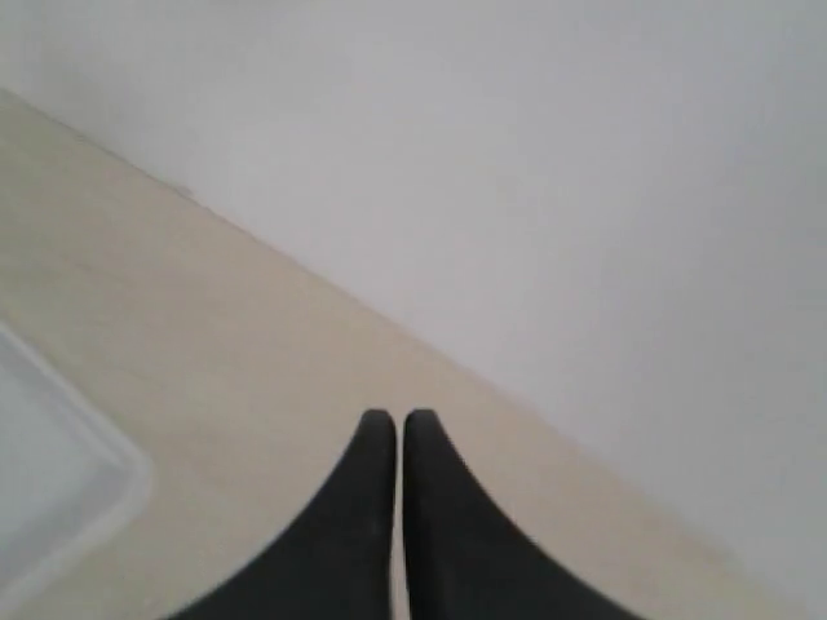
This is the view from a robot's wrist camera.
measured fingertip distance to the white tray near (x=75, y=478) = 13 in.
